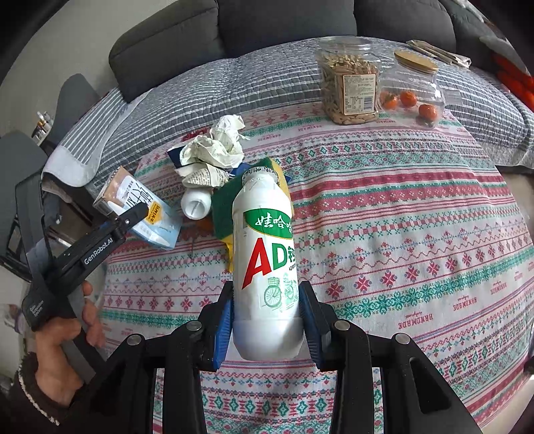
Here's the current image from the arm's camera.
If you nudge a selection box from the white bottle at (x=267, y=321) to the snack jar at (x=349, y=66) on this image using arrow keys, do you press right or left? Right.
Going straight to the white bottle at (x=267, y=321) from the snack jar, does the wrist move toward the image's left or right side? Left.
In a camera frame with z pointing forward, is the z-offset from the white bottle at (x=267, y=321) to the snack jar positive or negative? Positive.
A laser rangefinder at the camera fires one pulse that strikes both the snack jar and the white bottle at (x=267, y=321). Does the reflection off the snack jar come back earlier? No.
